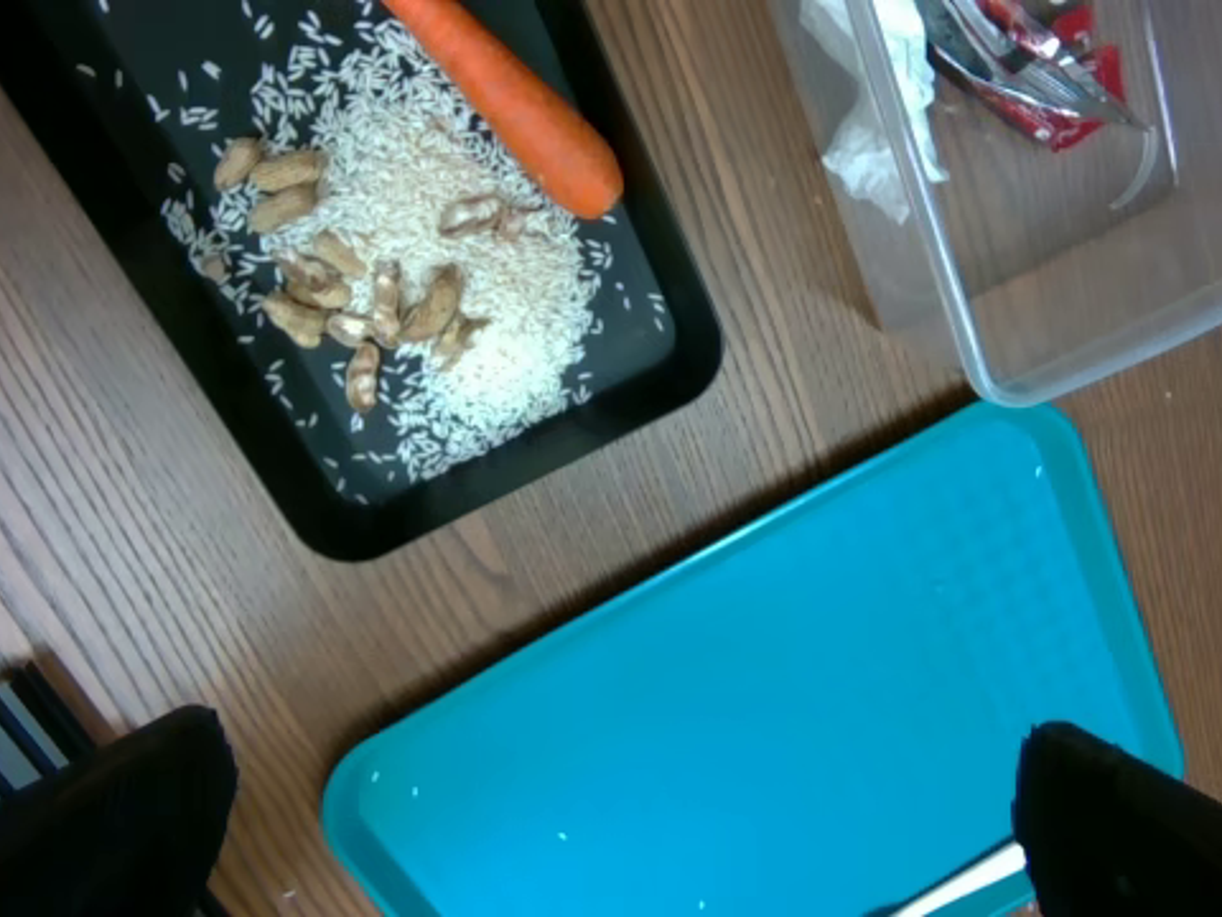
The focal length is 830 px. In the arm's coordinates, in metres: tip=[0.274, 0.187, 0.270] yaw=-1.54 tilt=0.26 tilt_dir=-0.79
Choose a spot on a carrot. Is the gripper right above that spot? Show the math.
Carrot: at (548, 136)
Going straight down, the gripper lands at: (503, 367)
Gap right in the picture ≈ 0.018 m
Gap up in the picture ≈ 0.090 m
Picture right, in the arm's axes = (cos(yaw), sin(yaw)) = (cos(-1.54), sin(-1.54)) = (0.031, -1.000)
Picture up, in the arm's axes = (-sin(yaw), cos(yaw)) = (1.000, 0.031)
Move = gap right · picture right + gap up · picture up = 0.018 · (0.031, -1.000) + 0.090 · (1.000, 0.031) = (0.091, -0.015) m
Goal = tip + move = (0.274, 0.187) + (0.091, -0.015) = (0.365, 0.172) m
Length of the move = √(0.091² + (-0.015)²) = 0.092 m
Lined up (within 0.02 m)? 0.092 ≥ 0.02, so no
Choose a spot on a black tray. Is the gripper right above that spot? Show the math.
Black tray: at (360, 510)
Going straight down, the gripper lands at: (503, 367)
Gap right in the picture ≈ -0.064 m
Gap up in the picture ≈ -0.062 m
Picture right, in the arm's axes = (cos(yaw), sin(yaw)) = (cos(-1.54), sin(-1.54)) = (0.031, -1.000)
Picture up, in the arm's axes = (-sin(yaw), cos(yaw)) = (1.000, 0.031)
Move = gap right · picture right + gap up · picture up = -0.064 · (0.031, -1.000) + (-0.062) · (1.000, 0.031) = (-0.064, 0.062) m
Goal = tip + move = (0.274, 0.187) + (-0.064, 0.062) = (0.210, 0.249) m
Length of the move = √((-0.064)² + 0.062²) = 0.089 m
Lined up (within 0.02 m)? 0.089 ≥ 0.02, so no
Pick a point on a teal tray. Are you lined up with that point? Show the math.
Teal tray: at (734, 752)
Going straight down, the gripper lands at: (503, 367)
Gap right in the picture ≈ 0.112 m
Gap up in the picture ≈ -0.207 m
Picture right, in the arm's axes = (cos(yaw), sin(yaw)) = (cos(-1.54), sin(-1.54)) = (0.031, -1.000)
Picture up, in the arm's axes = (-sin(yaw), cos(yaw)) = (1.000, 0.031)
Move = gap right · picture right + gap up · picture up = 0.112 · (0.031, -1.000) + (-0.207) · (1.000, 0.031) = (-0.204, -0.118) m
Goal = tip + move = (0.274, 0.187) + (-0.204, -0.118) = (0.070, 0.069) m
Length of the move = √((-0.204)² + (-0.118)²) = 0.236 m
Lined up (within 0.02 m)? 0.236 ≥ 0.02, so no
